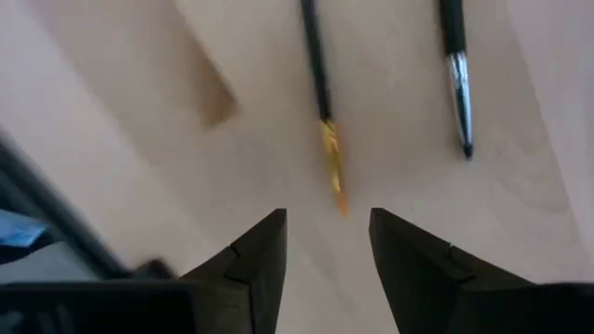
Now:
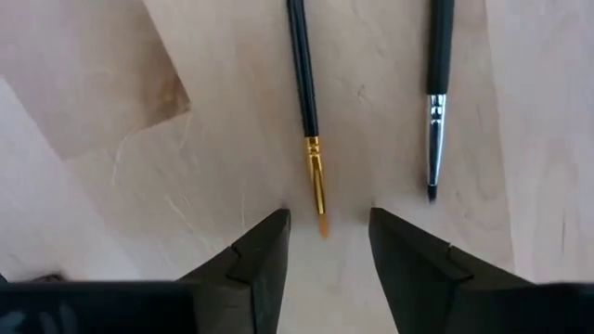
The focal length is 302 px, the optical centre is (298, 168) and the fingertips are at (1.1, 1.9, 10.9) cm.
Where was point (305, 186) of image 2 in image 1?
[326, 167]
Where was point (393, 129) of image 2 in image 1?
[421, 97]
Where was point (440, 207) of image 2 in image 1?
[479, 164]
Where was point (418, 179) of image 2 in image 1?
[451, 141]
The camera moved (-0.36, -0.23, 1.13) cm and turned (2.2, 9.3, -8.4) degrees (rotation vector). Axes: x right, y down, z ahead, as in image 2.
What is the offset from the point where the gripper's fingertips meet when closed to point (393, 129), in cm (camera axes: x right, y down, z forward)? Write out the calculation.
Match in image 1: (421, 97)
Lens distortion: small
With the camera's turn undone = (421, 97) rotated by (-2.2, -9.3, 8.4) degrees = (374, 127)
Disparity in x = 374 - 393 = -19 px
Pixels from centre = 374 - 298 = 76 px
Depth = (focal length × move right - pixels from centre × move ahead) / disparity = (302 × (-0.36) - 76 × 1.13) / (-19) = (-108.72 - 85.88) / (-19) = -194.6 / (-19) = 10.2 cm
Right of the camera = (x - centre x) × depth / focal length = (393 - 298) × 10.2 / 302 = 3.2 cm
Down from the camera = (y - centre y) × depth / focal length = (129 - 168) × 10.2 / 302 = -1.3 cm
Offset = (right, down, depth) - fingertips = (3.2, -1.3, 10.2) - (1.1, 1.9, 10.9) = (2.1, -3.2, -0.7) cm
Between the fingers? no
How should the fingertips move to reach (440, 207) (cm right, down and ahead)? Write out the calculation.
Match in image 1: (479, 164)
Lens distortion: small
With the camera's turn undone = (479, 164) rotated by (-2.2, -9.3, 8.4) degrees = (416, 197)
Disparity in x = 416 - 440 = -24 px
Pixels from centre = 416 - 298 = 118 px
Depth = (focal length × move right - pixels from centre × move ahead) / disparity = (302 × (-0.36) - 118 × 1.13) / (-24) = (-108.72 - 133.34) / (-24) = -242.06 / (-24) = 10.1 cm
Right of the camera = (x - centre x) × depth / focal length = (440 - 298) × 10.1 / 302 = 4.7 cm
Down from the camera = (y - centre y) × depth / focal length = (207 - 168) × 10.1 / 302 = 1.3 cm
Offset = (right, down, depth) - fingertips = (4.7, 1.3, 10.1) - (1.1, 1.9, 10.9) = (3.6, -0.6, -0.8) cm
Between the fingers? maybe
